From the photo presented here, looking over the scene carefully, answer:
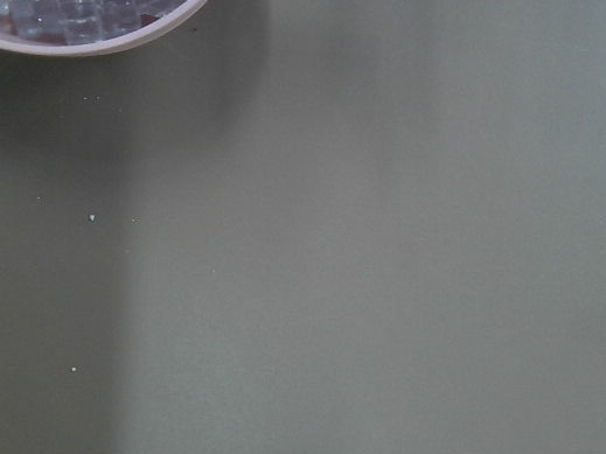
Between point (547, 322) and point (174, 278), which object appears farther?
point (547, 322)

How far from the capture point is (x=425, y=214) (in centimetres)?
35.3

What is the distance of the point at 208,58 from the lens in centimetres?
33.1

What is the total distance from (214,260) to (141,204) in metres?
0.06

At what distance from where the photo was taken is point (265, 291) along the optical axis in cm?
34.7

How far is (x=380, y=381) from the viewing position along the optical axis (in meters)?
0.36

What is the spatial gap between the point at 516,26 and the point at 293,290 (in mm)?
221

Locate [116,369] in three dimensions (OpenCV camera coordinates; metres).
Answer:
(-0.119, 0.091, 0.341)

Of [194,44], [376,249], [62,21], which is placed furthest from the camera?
[376,249]

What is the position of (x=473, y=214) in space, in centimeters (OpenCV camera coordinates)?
(11.1, -0.8, 35.7)

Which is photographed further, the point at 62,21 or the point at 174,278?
the point at 174,278

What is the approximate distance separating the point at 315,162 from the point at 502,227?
5.13 inches

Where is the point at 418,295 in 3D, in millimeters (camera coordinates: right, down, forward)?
(76, 45, 357)

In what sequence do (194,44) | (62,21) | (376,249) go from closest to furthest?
1. (62,21)
2. (194,44)
3. (376,249)

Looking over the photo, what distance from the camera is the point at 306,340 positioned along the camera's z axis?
13.87 inches

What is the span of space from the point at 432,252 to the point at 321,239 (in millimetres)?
73

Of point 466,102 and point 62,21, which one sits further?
point 466,102

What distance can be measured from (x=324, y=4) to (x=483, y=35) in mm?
104

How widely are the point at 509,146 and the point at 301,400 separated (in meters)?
0.21

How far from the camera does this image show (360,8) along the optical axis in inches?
13.30

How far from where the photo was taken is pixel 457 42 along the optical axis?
0.35m

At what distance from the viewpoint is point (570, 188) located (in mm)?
362

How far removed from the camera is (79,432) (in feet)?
1.12
